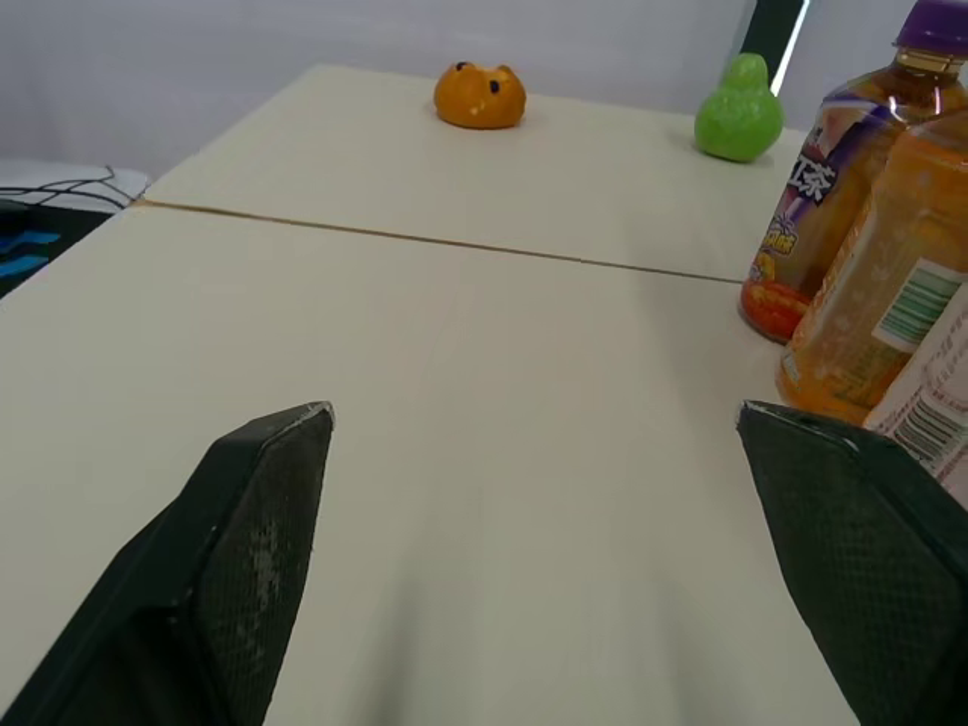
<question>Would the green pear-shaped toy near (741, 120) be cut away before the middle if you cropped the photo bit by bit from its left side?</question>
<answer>no</answer>
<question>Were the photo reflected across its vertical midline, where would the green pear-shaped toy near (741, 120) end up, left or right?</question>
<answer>left</answer>
